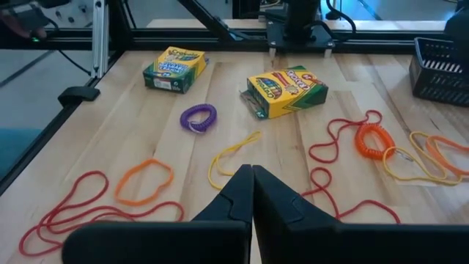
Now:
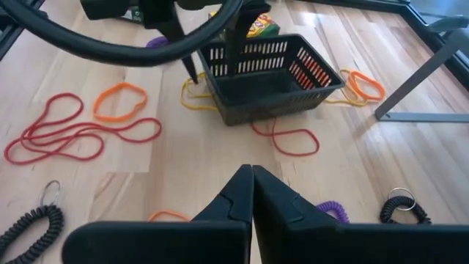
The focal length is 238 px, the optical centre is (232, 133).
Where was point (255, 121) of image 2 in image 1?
hidden
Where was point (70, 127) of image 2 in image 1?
[89, 212]
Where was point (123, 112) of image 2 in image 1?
[145, 194]
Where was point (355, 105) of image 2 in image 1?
[442, 183]
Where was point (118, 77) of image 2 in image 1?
[148, 151]
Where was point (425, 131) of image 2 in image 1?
out of view
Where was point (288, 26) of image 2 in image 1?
[338, 83]
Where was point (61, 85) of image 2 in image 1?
[93, 162]
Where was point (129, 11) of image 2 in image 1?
[169, 82]
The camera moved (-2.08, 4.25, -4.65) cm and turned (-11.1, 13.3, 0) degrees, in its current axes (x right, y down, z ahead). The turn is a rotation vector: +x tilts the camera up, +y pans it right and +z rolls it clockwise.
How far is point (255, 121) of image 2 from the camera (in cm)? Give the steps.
Match in image 1: hidden, so can't triangulate
Estimated depth ≈ 30.3 cm
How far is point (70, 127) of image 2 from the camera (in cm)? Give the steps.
Match in image 1: (89, 212)
Lens distortion: small
Without the rotation = (89, 212) rotated by (11.1, -13.3, 0) degrees = (10, 173)
Shift in x = 10 - 70 = -60 px
Pixels from centre = 10 - 232 = -222 px
Depth = (focal length × move right - pixels from centre × move ahead) / shift = (238 × (-2.08) - (-222) × (-4.65)) / (-60) = (-495.04 - 1032.3) / (-60) = -1527.34 / (-60) = 25.5 cm
